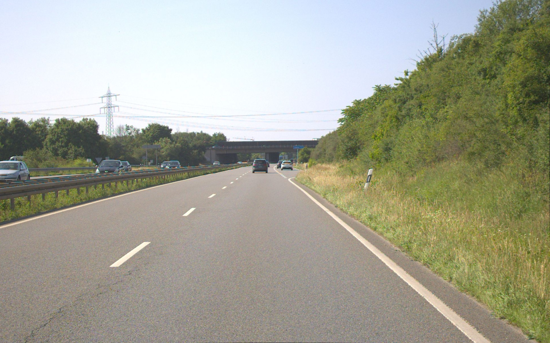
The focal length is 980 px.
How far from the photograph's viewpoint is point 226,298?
1045 cm

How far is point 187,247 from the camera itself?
16330mm

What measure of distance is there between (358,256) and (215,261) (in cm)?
230

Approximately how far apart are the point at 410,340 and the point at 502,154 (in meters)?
20.1

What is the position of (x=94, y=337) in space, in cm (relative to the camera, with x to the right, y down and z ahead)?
(-149, 141, 817)

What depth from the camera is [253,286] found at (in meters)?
11.4

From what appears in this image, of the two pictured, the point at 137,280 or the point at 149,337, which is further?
the point at 137,280

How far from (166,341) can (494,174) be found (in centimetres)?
2087

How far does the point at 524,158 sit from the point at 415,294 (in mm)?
16222

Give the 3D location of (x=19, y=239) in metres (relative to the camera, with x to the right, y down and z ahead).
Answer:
(-4.62, 1.29, 17.88)

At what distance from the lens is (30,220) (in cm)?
2317

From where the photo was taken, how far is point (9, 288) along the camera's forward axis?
1119 cm

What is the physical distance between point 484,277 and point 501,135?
1791cm

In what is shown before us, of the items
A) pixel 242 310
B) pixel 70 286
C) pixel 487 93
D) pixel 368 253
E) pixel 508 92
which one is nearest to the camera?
pixel 242 310

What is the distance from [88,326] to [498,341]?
11.6 ft

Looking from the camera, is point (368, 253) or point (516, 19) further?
point (516, 19)

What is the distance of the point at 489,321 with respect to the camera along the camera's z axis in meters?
8.98

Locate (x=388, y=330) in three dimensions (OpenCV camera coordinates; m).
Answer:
(1.01, 1.43, 8.64)

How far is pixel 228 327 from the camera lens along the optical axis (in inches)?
342

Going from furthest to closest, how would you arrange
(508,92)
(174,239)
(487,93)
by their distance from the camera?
(487,93), (508,92), (174,239)

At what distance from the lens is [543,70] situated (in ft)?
84.5

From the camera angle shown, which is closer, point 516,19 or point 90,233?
point 90,233

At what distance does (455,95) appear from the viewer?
41709 millimetres
